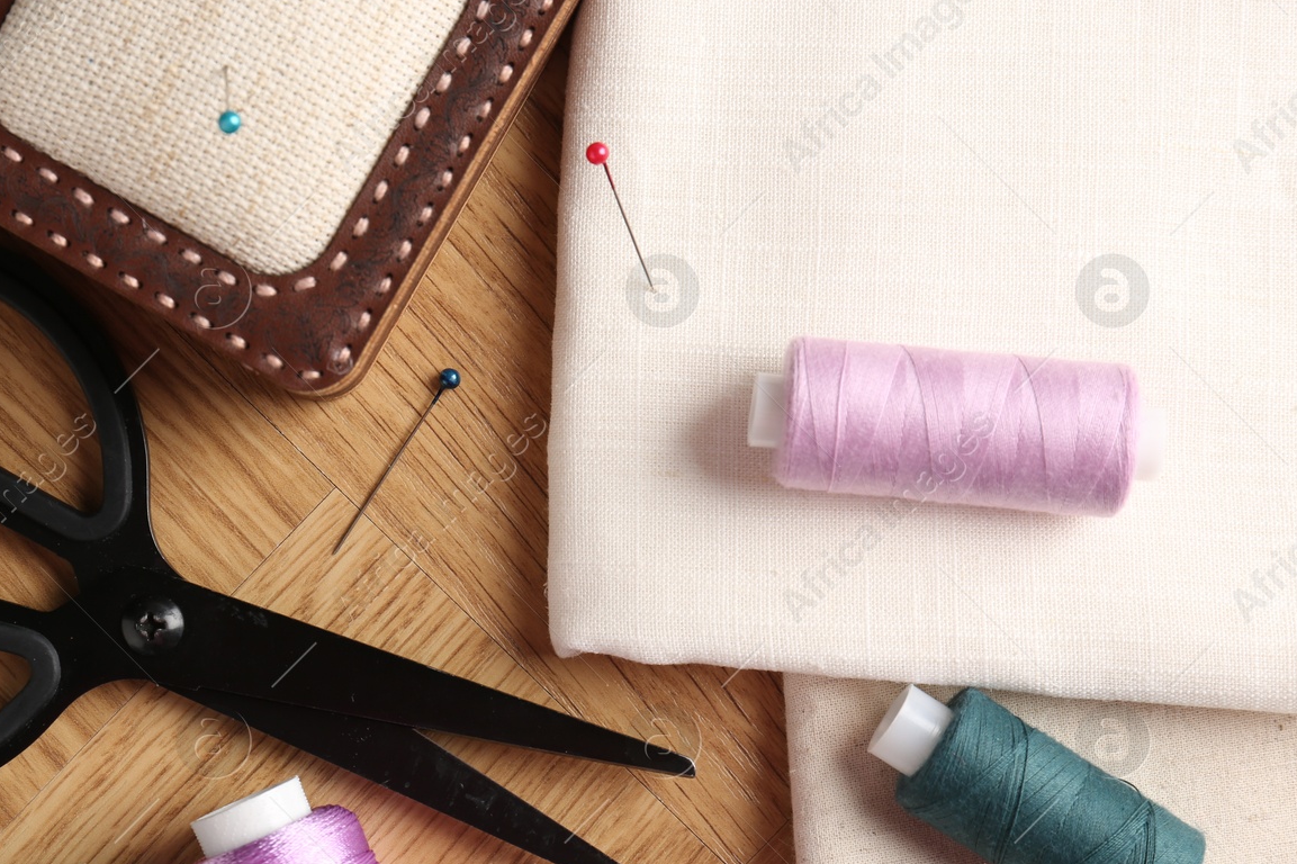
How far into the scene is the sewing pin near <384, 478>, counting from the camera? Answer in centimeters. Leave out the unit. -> 27.7
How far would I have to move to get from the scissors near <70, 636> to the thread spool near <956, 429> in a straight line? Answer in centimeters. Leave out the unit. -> 13.0
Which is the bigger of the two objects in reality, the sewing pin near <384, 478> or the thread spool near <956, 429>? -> thread spool
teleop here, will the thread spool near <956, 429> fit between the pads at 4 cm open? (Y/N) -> Y
